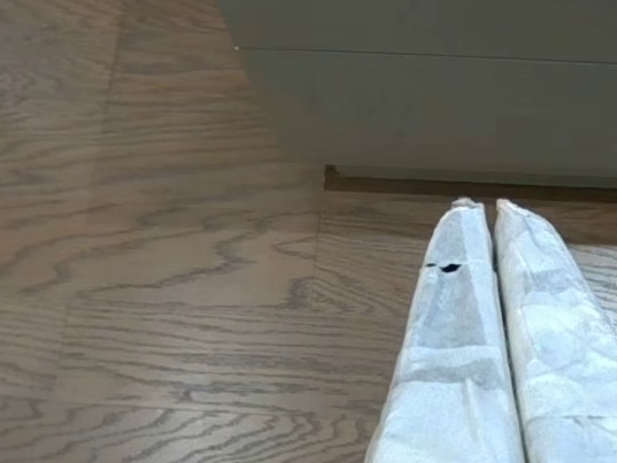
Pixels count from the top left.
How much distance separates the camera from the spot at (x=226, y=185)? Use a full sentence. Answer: Measured from the camera, the spot at (x=226, y=185) is 1039 mm away.
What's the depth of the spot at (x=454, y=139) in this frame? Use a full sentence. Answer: The distance from the camera to the spot at (x=454, y=139) comes out to 793 mm.
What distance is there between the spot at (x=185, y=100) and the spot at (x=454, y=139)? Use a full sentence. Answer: A straight line from the spot at (x=185, y=100) to the spot at (x=454, y=139) would be 448 mm long.
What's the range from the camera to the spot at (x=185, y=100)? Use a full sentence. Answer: The distance between the lens and the spot at (x=185, y=100) is 1093 mm.
